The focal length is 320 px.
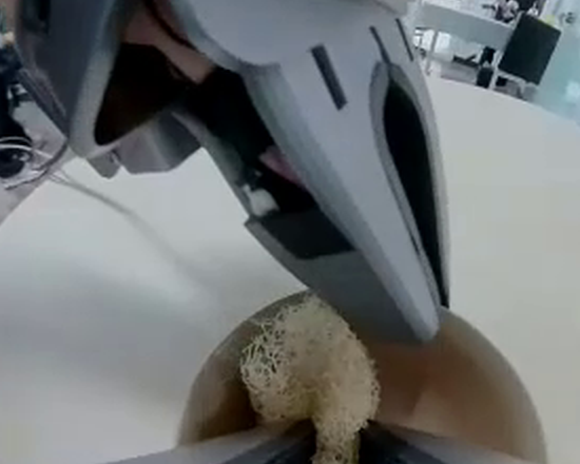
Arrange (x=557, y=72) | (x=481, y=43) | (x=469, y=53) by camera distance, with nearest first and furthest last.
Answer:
(x=557, y=72) → (x=481, y=43) → (x=469, y=53)

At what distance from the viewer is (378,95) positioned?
0.254ft

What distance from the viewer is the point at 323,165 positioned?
62 mm

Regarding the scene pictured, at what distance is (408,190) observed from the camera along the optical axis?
0.108 meters

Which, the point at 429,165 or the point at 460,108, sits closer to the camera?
the point at 429,165

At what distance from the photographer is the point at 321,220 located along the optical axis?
73mm

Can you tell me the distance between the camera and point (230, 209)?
24.1cm

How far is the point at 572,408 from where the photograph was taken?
114 millimetres

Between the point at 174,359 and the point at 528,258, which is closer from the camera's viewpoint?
the point at 174,359

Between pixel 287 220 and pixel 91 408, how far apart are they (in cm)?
14.8

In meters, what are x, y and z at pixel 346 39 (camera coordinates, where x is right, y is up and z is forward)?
(0.012, 0.046, 0.068)

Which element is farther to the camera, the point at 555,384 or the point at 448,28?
the point at 448,28

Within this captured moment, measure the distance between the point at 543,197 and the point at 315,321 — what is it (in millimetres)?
293

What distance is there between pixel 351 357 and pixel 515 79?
255.6cm

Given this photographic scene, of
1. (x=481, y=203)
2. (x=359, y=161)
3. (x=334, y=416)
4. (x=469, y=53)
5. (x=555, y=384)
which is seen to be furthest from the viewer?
(x=469, y=53)

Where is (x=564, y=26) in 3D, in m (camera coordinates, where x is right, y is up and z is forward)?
(1.622, 1.346, 1.351)

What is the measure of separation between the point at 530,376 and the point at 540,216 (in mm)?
173

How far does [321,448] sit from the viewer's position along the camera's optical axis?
96 millimetres

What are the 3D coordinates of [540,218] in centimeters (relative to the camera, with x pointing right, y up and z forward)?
(22.6, 1.7, 23.4)

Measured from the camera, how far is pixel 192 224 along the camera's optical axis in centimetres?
23.0

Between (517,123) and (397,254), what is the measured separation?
0.487 metres

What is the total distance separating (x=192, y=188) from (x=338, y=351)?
19.6 cm

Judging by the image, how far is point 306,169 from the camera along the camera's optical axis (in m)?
0.062
